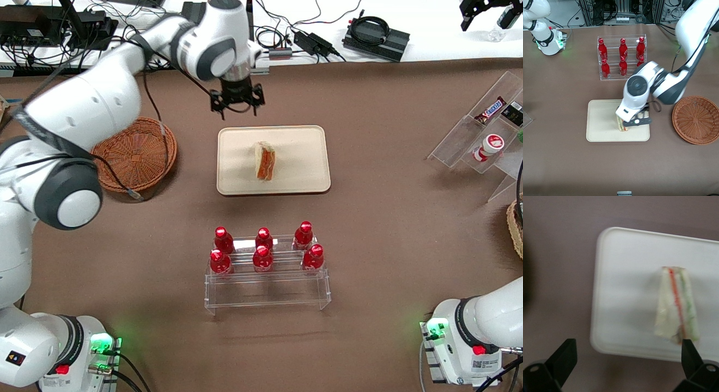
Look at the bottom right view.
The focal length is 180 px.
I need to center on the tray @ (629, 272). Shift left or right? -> left
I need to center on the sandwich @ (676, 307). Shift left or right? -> right
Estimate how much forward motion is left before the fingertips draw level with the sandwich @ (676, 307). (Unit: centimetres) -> 20.7cm
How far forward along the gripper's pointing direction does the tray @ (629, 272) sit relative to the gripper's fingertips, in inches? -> 8.1in
